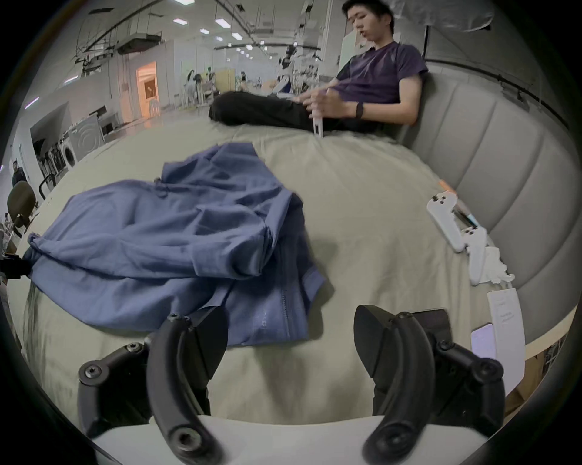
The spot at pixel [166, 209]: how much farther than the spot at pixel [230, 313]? Approx. 4.7 cm
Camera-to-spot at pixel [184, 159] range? Approx. 32.2 cm
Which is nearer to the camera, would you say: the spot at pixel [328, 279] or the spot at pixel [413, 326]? The spot at pixel [413, 326]
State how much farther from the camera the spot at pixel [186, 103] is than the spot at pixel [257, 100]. Approx. 354.1 cm
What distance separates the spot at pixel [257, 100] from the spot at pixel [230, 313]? Approx. 60.2 cm
